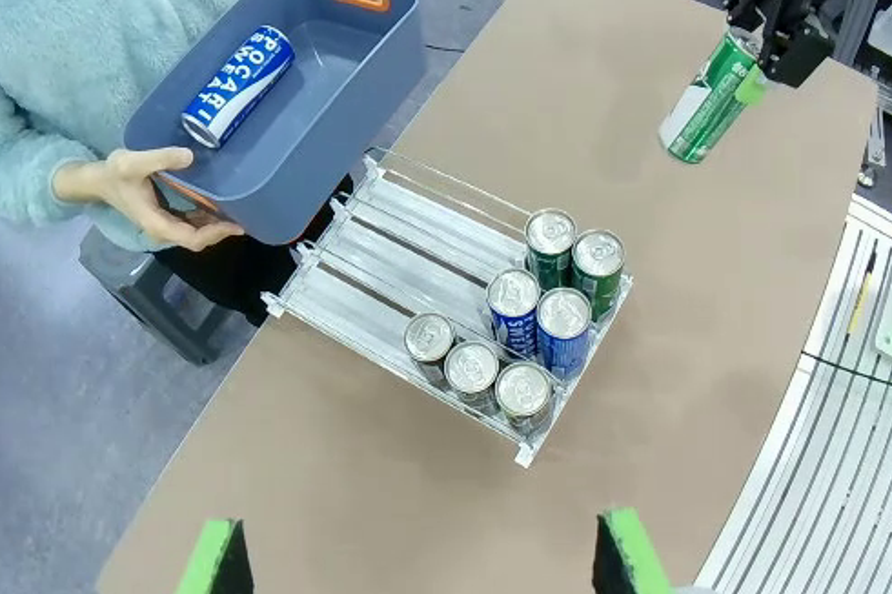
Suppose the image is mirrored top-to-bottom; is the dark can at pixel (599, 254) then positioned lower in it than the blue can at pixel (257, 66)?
no
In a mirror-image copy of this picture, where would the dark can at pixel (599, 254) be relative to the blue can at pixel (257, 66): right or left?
left
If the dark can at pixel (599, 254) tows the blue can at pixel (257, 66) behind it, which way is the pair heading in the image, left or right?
right
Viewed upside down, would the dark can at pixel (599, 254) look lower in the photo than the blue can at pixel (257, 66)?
no
